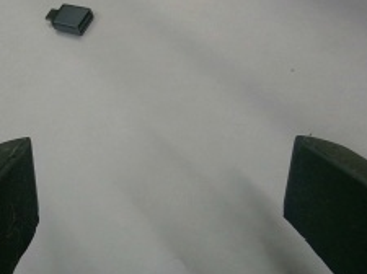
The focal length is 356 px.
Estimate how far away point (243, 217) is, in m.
0.126
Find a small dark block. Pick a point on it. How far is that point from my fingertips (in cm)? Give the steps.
Where the fingertips would meet: at (164, 186), depth ≈ 11.2 cm
Small dark block: at (71, 17), depth ≈ 18.8 cm
Ahead = object depth − fingertip depth = 18.8 − 11.2 = 7.6 cm
Right of the fingertips ≈ -4.4 cm
Down from the fingertips ≈ -8.6 cm
Distance = √(ahead² + right² + down²) = √(7.6² + (-4.4)² + (-8.6)²) = 12.3 cm
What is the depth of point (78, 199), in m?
0.149
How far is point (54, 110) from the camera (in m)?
0.174
